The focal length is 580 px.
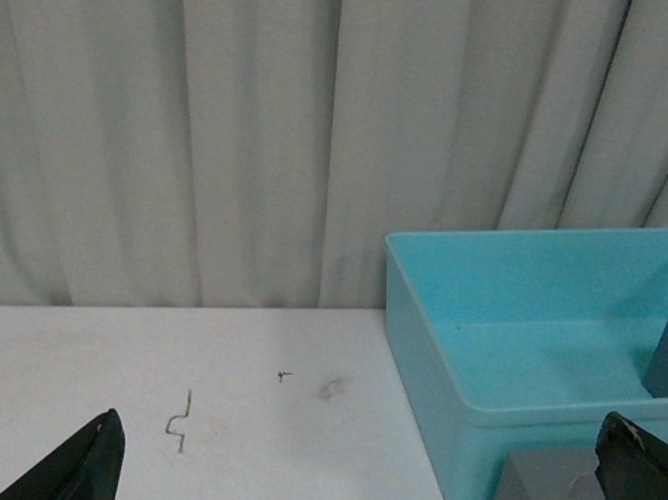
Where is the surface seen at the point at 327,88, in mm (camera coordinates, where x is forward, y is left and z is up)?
(495, 6, 134)

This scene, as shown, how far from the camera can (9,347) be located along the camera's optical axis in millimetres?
523

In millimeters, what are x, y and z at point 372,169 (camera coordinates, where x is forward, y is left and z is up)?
(521, -33, 70)

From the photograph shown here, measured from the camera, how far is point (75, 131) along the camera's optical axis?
1.582 feet

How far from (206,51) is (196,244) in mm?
183

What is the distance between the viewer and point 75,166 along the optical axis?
1.636 feet

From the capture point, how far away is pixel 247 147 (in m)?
0.51

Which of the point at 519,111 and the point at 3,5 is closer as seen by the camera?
the point at 3,5

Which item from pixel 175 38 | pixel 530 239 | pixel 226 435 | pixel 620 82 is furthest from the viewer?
pixel 530 239

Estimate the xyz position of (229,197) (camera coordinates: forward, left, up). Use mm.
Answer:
(529, 95, 47)

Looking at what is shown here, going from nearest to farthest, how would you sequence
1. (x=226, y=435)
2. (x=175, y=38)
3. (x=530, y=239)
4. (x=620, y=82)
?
(x=226, y=435), (x=175, y=38), (x=620, y=82), (x=530, y=239)

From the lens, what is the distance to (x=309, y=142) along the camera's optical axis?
0.51 meters

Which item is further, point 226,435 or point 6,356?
point 6,356

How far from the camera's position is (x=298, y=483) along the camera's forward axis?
0.40 metres

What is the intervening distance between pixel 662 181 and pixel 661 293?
0.381ft

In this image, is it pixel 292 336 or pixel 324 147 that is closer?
pixel 324 147

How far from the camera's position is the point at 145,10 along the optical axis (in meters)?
0.46

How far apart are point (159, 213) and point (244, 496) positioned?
0.900 ft

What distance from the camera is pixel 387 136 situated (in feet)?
1.66

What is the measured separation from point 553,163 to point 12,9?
0.46 m

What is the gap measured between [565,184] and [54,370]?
1.638ft

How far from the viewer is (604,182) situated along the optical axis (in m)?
0.55

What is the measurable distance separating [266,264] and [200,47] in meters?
0.21
